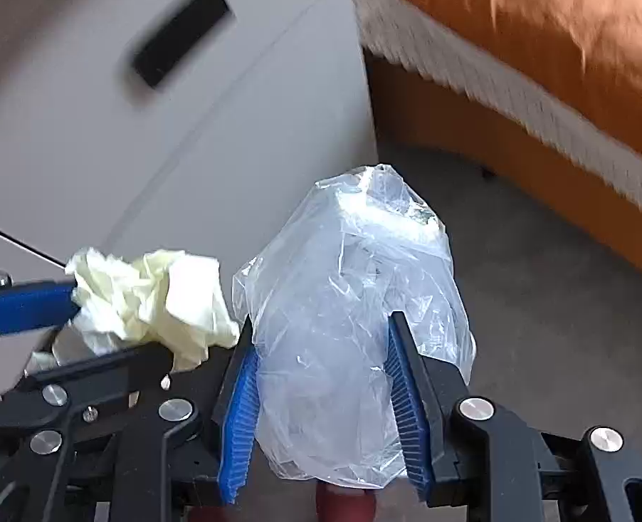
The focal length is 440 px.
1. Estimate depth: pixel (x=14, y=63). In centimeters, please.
14.4 cm.
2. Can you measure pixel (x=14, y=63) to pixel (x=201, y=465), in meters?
0.183 m.
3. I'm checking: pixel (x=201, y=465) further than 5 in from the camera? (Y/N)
N.
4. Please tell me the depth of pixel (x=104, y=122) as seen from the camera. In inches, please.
8.8 in.
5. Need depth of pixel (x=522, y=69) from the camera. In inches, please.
17.4 in.
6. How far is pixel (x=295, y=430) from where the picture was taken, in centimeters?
10.5 cm.
